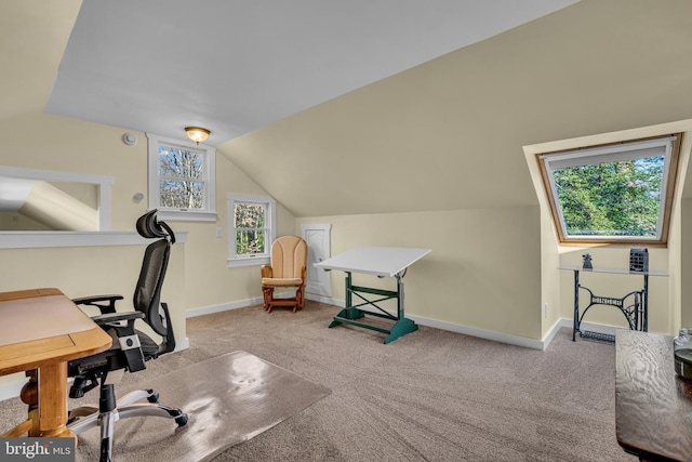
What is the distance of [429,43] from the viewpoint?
6.73ft

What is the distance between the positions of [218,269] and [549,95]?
4.24m

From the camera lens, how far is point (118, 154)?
377cm

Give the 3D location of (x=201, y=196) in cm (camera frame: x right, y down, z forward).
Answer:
(-198, -47, 459)

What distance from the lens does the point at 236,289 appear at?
487 cm

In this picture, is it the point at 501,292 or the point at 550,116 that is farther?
the point at 501,292

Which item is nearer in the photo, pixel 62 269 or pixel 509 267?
pixel 62 269

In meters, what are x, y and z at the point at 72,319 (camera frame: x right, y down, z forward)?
(-1.19, 0.39, 1.46)

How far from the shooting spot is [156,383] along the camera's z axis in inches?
98.1

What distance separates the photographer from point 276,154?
13.8ft

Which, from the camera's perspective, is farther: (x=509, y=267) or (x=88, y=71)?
(x=509, y=267)

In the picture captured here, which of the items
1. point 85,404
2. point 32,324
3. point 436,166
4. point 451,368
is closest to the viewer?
point 32,324

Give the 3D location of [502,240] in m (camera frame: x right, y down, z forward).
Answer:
(1.59, 0.10, 3.39)

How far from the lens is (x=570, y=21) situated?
5.82ft

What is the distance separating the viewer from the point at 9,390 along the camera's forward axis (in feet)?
7.59

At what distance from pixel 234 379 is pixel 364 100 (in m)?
2.50

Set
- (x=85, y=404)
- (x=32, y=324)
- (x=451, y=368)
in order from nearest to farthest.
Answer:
1. (x=32, y=324)
2. (x=85, y=404)
3. (x=451, y=368)

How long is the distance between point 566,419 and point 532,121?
78.3 inches

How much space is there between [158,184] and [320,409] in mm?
3346

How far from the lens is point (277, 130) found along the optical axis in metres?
3.74

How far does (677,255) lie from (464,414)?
2.33m

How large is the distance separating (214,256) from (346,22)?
3.66 metres

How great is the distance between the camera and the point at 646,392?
0.85 metres
